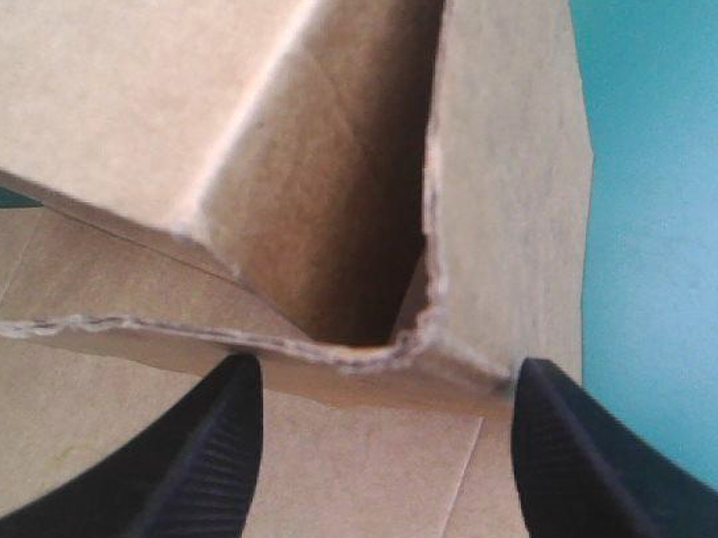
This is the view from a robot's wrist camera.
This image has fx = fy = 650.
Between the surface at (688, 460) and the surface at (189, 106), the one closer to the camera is the surface at (189, 106).
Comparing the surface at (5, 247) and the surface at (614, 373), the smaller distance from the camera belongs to the surface at (614, 373).
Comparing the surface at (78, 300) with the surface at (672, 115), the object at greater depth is the surface at (78, 300).
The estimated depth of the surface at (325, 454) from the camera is 27.2 cm.
